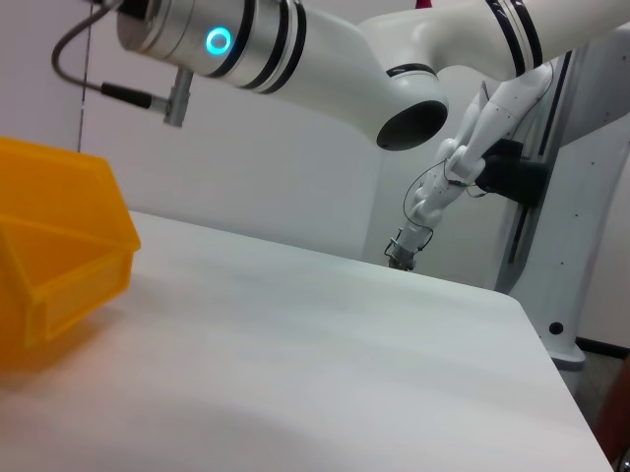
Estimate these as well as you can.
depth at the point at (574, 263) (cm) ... 200.4
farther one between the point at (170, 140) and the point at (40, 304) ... point at (170, 140)
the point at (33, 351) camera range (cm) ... 40.4
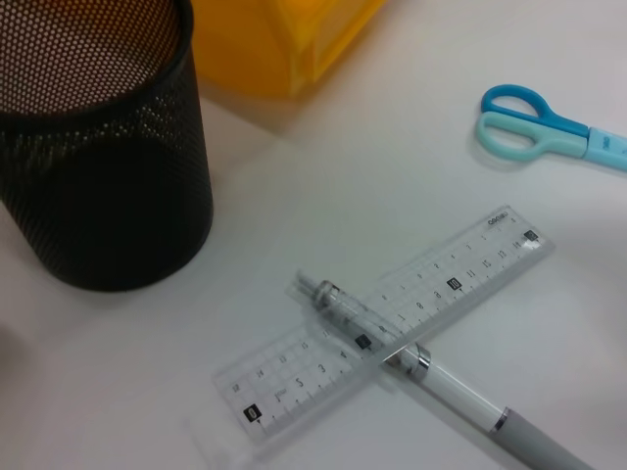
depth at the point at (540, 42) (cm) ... 35.0
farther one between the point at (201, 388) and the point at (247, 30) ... point at (247, 30)
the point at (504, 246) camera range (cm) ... 27.0
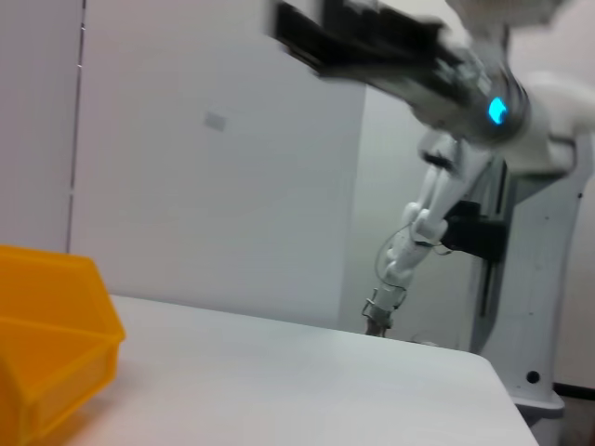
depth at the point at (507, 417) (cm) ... 54.5
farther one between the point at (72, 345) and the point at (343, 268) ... point at (343, 268)
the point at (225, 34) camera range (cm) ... 77.4
